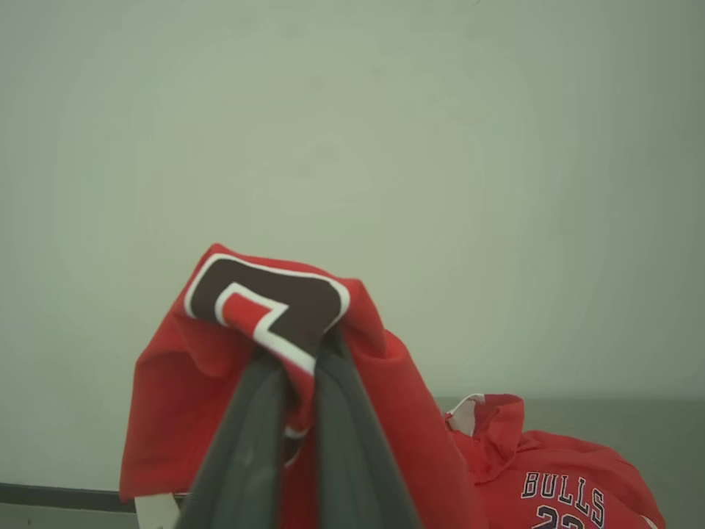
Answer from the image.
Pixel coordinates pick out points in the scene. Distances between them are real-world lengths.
1. What distance separates pixel 645,41 from pixel 656,76?
4.5 cm
2. What distance separates pixel 326,170 from pixel 518,379?
45.9 cm
3. What distance separates pixel 370,131 from pixel 128,195?
34.9 cm
4. Check whether the distance from the camera to pixel 645,41 exceeds 90 cm.
No
5. Looking at this photo, what's the depth of pixel 326,170?
49.9 cm
6. how far away is pixel 656,76 from the camera in this shot
48.6 cm
7. camera distance: pixel 128,195 less than pixel 518,379?
Yes
8. Range to pixel 370,131?
48.9 cm
